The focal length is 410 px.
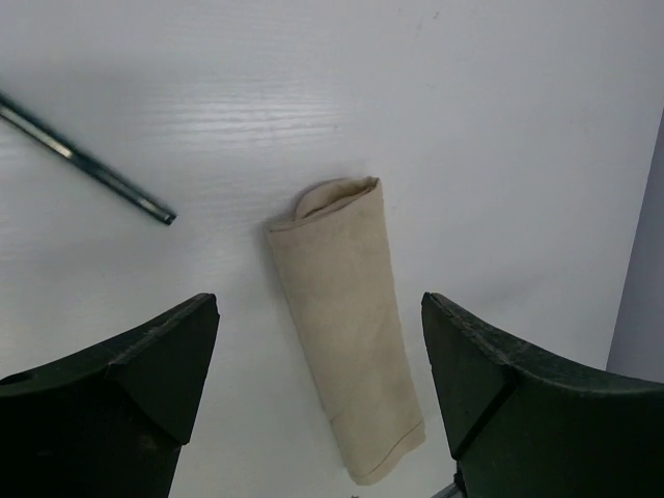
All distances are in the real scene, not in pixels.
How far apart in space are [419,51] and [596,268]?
0.445m

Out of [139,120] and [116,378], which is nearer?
[116,378]

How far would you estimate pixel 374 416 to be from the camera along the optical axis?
0.352m

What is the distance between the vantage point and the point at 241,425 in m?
0.304

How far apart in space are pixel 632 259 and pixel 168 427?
755mm

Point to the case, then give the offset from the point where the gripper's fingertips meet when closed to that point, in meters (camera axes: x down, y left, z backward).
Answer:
[348, 332], offset (0.042, -0.016, -0.154)

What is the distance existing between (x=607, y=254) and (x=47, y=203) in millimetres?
660

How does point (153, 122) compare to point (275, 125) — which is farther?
point (275, 125)

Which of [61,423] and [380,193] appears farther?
[380,193]

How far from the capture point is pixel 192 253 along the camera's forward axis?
250 mm

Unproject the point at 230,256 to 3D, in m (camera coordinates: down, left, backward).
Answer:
(0.001, 0.068, -0.265)

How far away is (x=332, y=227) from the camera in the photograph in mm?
269

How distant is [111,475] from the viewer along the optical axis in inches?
3.09

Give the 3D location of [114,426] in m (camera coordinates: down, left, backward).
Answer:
(0.034, 0.043, -0.079)

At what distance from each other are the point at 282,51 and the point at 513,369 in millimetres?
235

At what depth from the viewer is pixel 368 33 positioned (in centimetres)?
27.7

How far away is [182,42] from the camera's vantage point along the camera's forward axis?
0.707 feet

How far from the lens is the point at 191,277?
0.254 metres
